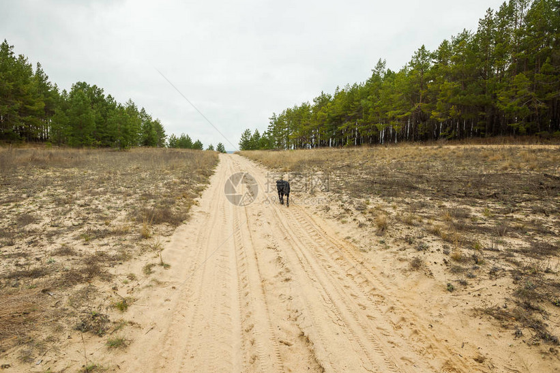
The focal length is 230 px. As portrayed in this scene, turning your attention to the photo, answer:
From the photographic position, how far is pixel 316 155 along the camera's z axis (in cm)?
2773

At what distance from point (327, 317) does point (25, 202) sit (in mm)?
12019

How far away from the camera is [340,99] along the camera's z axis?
46243 mm

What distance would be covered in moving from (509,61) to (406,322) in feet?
124

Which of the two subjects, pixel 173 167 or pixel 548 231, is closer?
pixel 548 231

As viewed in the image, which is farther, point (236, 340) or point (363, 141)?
point (363, 141)

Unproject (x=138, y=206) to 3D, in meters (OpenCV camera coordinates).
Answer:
(-5.73, 0.81, 9.36)

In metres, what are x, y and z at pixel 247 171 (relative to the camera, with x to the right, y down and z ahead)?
(-3.23, -1.47, 22.87)

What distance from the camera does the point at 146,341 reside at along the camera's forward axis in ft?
11.5

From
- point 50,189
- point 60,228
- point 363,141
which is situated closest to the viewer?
point 60,228

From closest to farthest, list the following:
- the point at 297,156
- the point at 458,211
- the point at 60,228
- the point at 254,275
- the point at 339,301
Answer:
the point at 339,301 < the point at 254,275 < the point at 60,228 < the point at 458,211 < the point at 297,156

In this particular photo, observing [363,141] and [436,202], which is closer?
[436,202]

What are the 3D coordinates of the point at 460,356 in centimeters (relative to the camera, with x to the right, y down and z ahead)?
(265, 250, 342)

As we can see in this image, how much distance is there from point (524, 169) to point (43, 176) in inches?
1095

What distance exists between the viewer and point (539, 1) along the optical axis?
2761 cm

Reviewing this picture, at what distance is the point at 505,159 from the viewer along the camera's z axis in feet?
51.5

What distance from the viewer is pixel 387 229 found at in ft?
24.3

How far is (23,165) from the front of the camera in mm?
16799

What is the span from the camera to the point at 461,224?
718 cm

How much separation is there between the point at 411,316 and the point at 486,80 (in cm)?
3619

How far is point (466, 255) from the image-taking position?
5.64 m

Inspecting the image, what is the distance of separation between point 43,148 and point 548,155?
164 ft

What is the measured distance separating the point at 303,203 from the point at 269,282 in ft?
21.9
